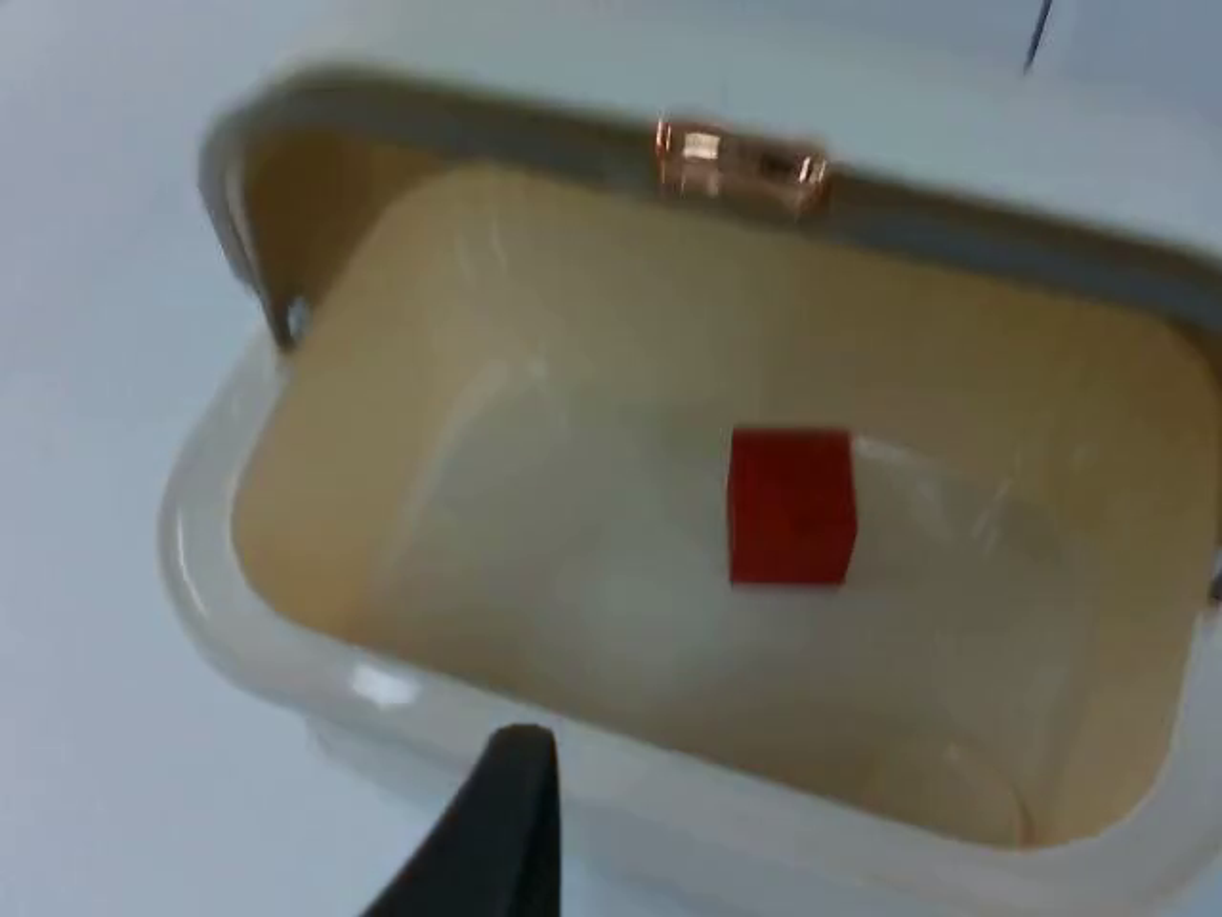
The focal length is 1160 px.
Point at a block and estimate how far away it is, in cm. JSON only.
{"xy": [789, 503], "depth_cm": 46.9}
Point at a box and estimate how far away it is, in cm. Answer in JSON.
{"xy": [210, 572], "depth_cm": 37.6}
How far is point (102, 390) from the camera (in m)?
0.583
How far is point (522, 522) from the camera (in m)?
0.526
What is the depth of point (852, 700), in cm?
47.4
